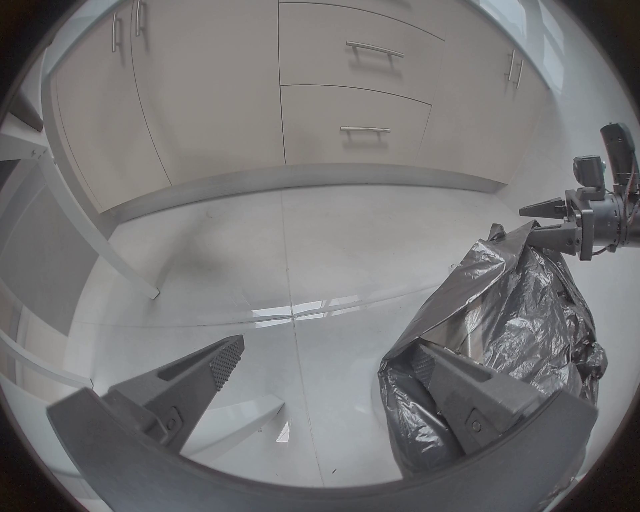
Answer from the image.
Along the viewing direction, how far away is the spot at (x=421, y=234)? No need to be exact. Answer: 48 cm
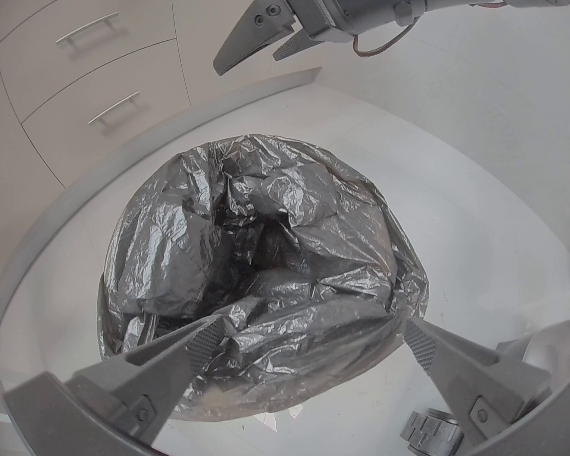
Along the viewing direction, how far away is the spot at (x=348, y=207)? No need to be exact. Answer: 14 cm
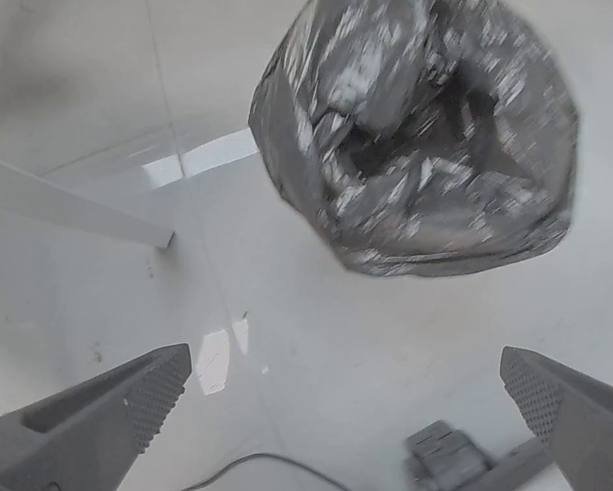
Along the viewing direction, how far away is the spot at (x=247, y=181)? No need to be exact. Answer: 45 cm
